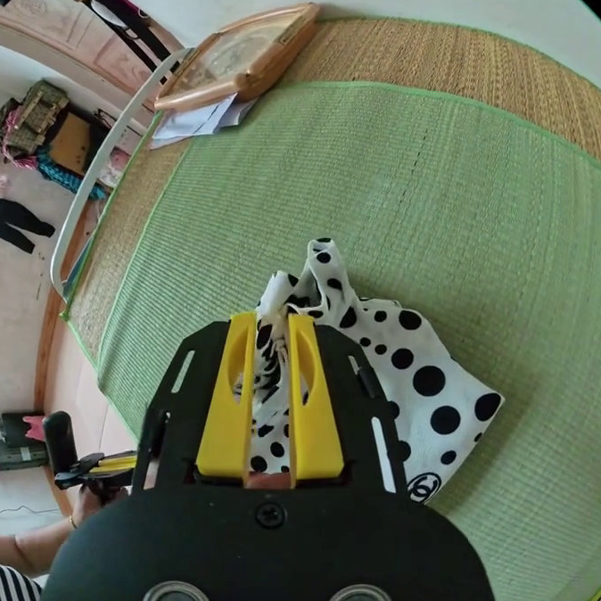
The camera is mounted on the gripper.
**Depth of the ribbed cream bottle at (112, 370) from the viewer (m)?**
not visible

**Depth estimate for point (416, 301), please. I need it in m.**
0.263 meters

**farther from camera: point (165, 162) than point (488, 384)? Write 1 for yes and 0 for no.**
1

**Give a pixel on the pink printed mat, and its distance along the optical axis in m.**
no pink printed mat in view

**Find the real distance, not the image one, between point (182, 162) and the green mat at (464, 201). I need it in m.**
0.548 meters

